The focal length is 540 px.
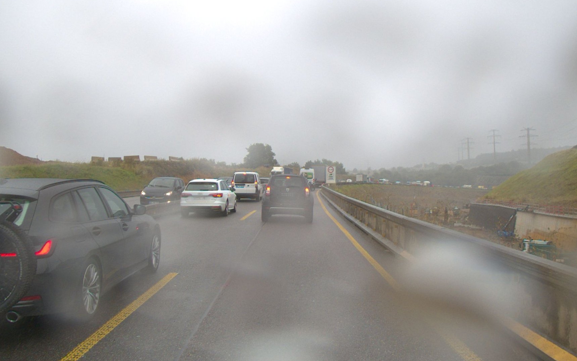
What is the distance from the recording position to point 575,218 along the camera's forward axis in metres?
75.9

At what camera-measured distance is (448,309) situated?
666cm

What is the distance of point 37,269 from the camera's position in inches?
175

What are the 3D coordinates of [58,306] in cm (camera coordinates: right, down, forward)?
(-192, 100, 456)

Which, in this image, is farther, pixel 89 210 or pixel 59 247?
pixel 89 210

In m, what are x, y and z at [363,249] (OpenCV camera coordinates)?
(1.67, 1.45, 11.97)

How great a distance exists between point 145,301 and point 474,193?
4.25 m

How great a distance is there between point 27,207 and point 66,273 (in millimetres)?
790

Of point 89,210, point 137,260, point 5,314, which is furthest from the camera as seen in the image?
point 137,260

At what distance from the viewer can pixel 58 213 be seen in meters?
4.50

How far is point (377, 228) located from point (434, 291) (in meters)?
6.57

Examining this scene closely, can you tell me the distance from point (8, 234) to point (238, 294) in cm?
348

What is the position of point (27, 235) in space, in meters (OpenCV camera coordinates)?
(-2.08, 0.42, 4.34)

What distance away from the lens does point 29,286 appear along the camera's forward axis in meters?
4.31

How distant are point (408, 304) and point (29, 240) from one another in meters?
5.58

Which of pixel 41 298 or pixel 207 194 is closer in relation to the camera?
pixel 41 298

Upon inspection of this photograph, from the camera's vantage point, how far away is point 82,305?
194 inches

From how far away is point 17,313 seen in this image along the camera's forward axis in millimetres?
4432

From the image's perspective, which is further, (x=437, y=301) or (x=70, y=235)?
(x=437, y=301)

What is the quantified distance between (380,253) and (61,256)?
770 cm

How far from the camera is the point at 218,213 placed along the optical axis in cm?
2021

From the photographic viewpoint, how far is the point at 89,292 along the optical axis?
5.57 metres

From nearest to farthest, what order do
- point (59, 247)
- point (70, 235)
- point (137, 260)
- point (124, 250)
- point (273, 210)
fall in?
1. point (59, 247)
2. point (70, 235)
3. point (124, 250)
4. point (137, 260)
5. point (273, 210)
